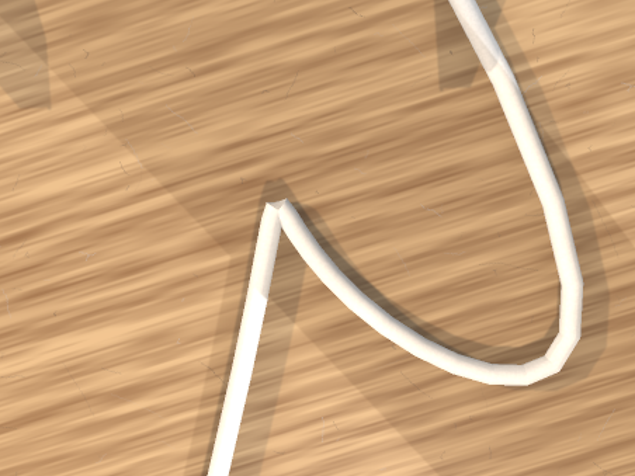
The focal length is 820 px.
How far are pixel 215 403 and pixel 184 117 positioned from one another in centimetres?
8.3

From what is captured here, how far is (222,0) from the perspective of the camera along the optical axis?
0.727ft

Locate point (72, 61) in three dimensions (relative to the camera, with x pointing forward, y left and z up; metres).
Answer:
(0.222, 0.067, 0.048)

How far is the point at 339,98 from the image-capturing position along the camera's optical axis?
227 millimetres

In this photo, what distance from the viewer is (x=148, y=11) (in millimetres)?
221

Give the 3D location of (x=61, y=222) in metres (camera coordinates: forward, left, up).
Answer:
(0.229, 0.072, 0.004)

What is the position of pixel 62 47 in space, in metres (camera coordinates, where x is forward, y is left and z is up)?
(0.222, 0.069, 0.052)

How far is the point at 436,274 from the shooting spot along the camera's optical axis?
235 mm

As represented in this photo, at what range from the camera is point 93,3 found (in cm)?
22.1

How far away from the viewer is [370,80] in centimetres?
22.6

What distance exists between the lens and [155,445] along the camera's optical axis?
0.784ft

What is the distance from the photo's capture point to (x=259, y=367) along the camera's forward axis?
0.777 feet

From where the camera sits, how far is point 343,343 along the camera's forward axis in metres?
0.237
